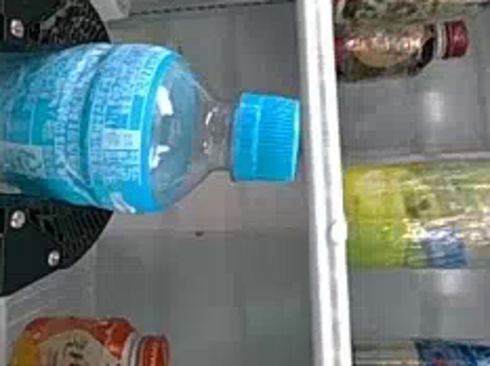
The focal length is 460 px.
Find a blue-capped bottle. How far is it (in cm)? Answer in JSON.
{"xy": [87, 125], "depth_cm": 14.3}
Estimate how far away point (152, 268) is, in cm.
56.1
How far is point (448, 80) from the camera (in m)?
0.548
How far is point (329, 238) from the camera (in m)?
0.197
